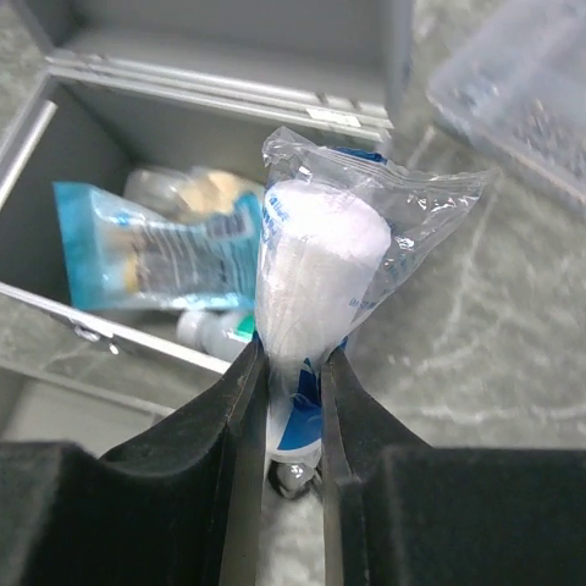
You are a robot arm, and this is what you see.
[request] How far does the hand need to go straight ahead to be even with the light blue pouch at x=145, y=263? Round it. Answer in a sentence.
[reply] Ignoring sideways offset, the light blue pouch at x=145, y=263 is ahead of the fingertips along the gripper's pointing direction by 17 cm.
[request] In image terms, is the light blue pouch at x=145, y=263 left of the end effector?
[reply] yes
